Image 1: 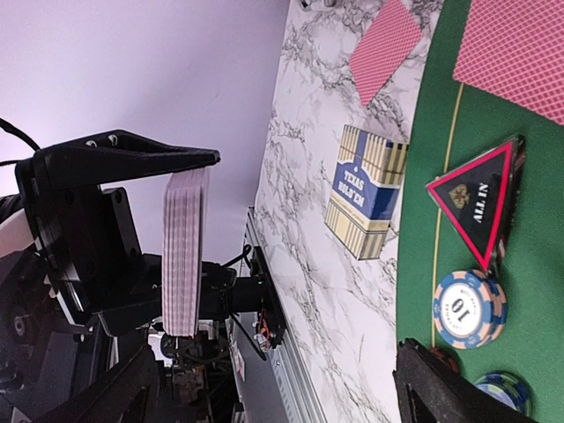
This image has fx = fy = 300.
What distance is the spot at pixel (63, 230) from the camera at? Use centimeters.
The depth is 12.1 centimeters.

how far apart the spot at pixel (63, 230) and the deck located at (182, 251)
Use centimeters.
Looks like 7.3 centimeters.

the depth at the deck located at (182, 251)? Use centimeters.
10.0 centimeters.

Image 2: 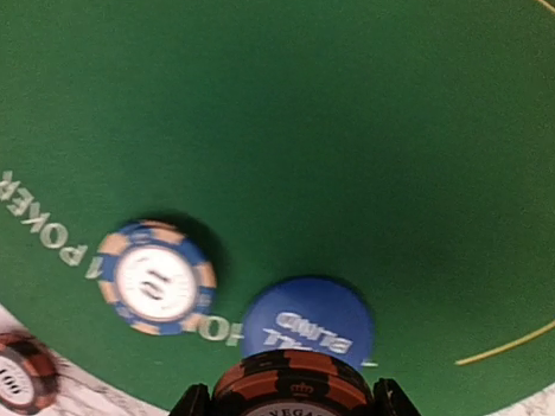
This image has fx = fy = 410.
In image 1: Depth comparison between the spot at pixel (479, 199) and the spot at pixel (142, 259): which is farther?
That's the spot at pixel (142, 259).

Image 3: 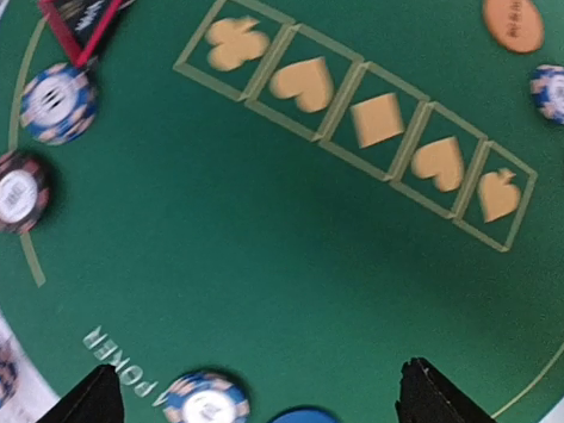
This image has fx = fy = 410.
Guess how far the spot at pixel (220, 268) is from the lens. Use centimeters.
The camera is 21.2 centimeters from the spot at pixel (220, 268).

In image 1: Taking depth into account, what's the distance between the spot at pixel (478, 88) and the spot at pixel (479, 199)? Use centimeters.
Roughly 6.1 centimeters in a straight line.

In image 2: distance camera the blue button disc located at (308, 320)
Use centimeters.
I'd estimate 14.1 centimeters.

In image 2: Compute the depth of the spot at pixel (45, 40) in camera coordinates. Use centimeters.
It's roughly 12.7 centimeters from the lens.

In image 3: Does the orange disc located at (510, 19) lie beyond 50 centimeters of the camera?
no

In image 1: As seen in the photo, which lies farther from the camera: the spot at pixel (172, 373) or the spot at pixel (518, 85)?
The spot at pixel (172, 373), it's more distant.

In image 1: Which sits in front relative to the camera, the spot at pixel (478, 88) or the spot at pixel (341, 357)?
the spot at pixel (478, 88)

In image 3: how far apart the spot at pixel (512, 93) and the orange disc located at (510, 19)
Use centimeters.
Roughly 5.5 centimeters.

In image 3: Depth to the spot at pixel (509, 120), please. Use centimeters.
That's 23.2 centimeters.

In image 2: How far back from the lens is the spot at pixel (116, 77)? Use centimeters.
Approximately 13.0 centimeters.

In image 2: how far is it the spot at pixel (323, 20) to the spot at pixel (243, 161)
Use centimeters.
Just about 5.5 centimeters.

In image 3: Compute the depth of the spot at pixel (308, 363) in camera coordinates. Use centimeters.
Approximately 21.6 centimeters.

